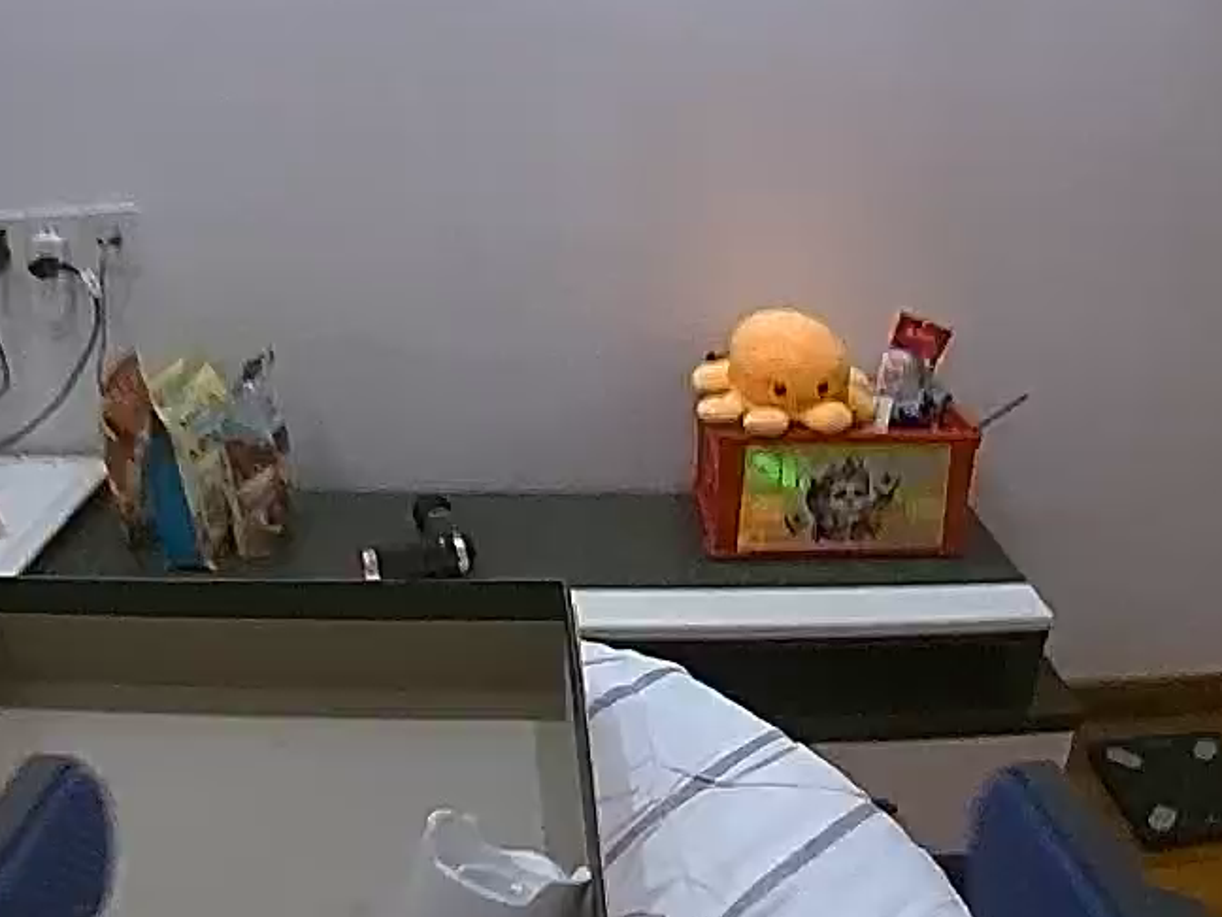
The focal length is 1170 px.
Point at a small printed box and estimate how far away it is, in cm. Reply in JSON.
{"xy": [896, 489], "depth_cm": 132.9}
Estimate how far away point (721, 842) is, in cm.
41.5
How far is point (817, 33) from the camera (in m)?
1.350
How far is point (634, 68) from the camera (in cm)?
137.0
